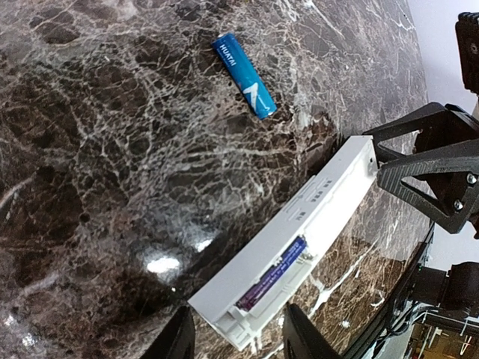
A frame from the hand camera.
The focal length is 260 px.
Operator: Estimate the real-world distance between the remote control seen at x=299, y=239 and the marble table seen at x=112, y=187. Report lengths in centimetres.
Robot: 8.5
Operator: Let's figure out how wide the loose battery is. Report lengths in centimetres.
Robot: 1.0
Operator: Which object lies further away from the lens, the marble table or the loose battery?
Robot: loose battery
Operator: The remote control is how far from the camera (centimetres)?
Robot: 11.7
